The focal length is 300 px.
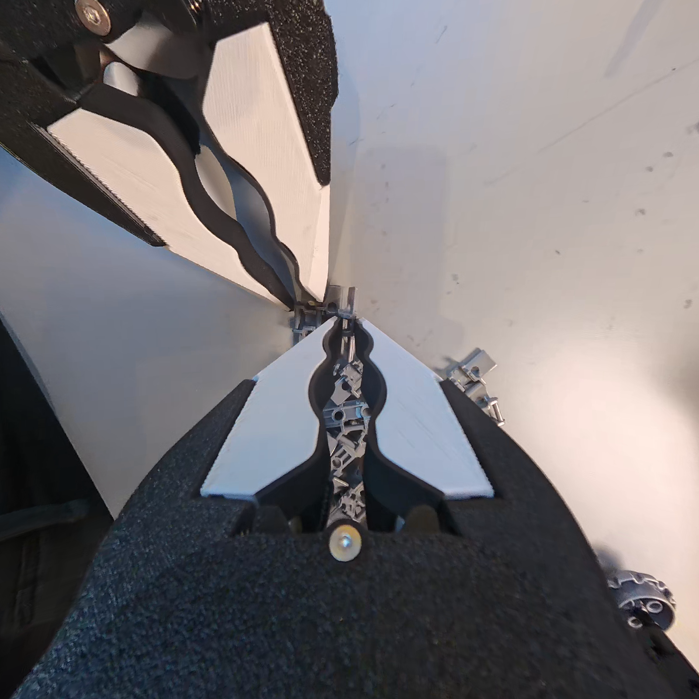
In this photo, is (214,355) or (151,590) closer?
(151,590)

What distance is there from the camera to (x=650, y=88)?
14.3 centimetres

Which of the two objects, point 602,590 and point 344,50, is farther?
point 344,50

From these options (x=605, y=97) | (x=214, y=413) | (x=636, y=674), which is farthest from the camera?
(x=605, y=97)

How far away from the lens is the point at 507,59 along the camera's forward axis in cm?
14.4

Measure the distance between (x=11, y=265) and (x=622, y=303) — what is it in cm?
33.9

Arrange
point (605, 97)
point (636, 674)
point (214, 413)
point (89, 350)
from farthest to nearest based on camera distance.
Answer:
point (89, 350) → point (605, 97) → point (214, 413) → point (636, 674)

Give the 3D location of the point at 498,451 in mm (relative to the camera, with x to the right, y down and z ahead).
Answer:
(36, 25, 73)

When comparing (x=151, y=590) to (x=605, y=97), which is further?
(x=605, y=97)

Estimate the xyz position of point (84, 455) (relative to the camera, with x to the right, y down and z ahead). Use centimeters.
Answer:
(-16.8, 6.7, 18.6)

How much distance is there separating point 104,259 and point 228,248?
0.104 metres

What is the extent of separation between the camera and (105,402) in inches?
7.09

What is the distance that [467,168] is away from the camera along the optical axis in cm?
15.2

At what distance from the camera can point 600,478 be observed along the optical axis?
17.4cm

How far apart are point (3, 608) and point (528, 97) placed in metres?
0.371

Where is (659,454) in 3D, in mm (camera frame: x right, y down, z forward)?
(176, 60, 170)

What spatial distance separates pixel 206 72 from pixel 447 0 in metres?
0.140

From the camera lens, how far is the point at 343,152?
6.03 inches

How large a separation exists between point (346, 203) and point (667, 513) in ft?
0.840

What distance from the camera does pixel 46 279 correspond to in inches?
6.68

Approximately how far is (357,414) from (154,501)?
0.371 ft

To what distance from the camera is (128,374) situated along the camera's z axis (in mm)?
177

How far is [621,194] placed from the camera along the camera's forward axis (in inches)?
5.92
